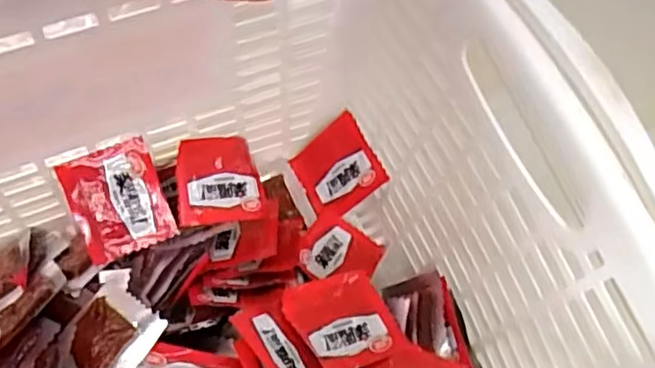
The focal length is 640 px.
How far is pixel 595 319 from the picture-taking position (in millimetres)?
307

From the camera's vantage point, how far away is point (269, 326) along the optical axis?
38.8cm

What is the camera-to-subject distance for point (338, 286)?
0.42 m

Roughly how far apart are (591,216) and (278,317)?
18.9cm

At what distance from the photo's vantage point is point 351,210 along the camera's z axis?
49.7 cm

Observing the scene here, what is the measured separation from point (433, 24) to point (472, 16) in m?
0.03

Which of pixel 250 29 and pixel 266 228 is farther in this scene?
pixel 266 228

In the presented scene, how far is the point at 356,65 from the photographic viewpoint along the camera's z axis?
1.466 feet

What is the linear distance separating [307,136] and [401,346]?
0.570 feet

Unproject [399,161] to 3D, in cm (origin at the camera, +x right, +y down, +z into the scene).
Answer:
(4.7, -1.5, 43.2)

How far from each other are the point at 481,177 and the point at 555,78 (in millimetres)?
83

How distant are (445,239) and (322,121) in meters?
0.13

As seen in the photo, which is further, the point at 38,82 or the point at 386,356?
the point at 386,356

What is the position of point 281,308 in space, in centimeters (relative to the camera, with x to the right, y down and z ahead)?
(-2.9, 7.7, 39.6)

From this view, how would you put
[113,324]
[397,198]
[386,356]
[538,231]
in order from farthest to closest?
[397,198] → [386,356] → [113,324] → [538,231]

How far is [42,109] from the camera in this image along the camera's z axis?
36.9cm

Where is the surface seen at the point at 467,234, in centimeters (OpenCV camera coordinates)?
(8.2, 3.0, 38.8)

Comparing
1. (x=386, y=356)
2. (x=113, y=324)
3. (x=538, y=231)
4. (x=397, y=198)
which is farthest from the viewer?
(x=397, y=198)

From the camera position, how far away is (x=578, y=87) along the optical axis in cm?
28.4

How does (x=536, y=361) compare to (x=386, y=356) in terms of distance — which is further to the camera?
(x=386, y=356)

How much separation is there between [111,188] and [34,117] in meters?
0.07

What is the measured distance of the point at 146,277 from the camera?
42.5 centimetres

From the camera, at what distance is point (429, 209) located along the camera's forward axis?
0.41 meters
